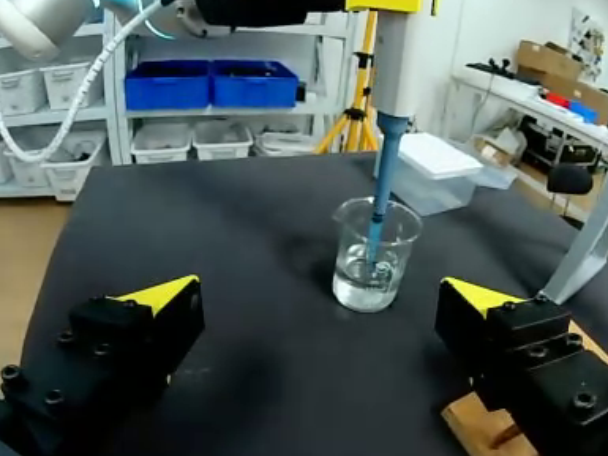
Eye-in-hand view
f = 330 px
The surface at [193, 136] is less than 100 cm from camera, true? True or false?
false

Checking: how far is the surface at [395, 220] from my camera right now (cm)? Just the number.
26.7

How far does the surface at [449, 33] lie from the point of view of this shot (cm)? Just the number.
216.5

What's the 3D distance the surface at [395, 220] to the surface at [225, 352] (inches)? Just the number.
6.7

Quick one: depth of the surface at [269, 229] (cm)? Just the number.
36.8

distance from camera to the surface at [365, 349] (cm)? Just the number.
24.8

